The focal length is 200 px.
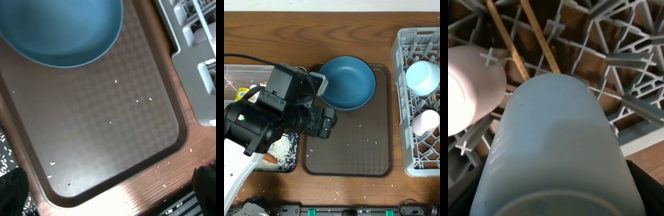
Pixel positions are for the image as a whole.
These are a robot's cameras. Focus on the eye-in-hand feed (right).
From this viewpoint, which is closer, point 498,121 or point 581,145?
point 581,145

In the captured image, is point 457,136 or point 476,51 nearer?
point 476,51

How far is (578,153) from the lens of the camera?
6.5 cm

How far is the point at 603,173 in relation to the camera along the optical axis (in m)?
0.063

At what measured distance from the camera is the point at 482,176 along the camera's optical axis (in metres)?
0.071

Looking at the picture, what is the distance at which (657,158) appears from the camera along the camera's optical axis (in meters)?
0.281

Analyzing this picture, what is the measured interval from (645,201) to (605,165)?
1.9 cm

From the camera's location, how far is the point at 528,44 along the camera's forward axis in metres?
0.223

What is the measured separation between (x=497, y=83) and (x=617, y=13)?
0.482ft

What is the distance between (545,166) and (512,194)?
0.50 inches

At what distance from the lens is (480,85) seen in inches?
5.47

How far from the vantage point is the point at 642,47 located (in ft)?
0.728

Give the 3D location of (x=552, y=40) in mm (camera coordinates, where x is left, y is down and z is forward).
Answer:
(4, -78, 224)

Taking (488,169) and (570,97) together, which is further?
(570,97)

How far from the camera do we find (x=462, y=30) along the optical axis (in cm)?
20.6

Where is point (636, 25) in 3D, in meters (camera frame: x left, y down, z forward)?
(-0.091, -0.094, 0.222)

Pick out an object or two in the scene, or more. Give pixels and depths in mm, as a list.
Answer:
- light blue cup (557, 133): 71 mm
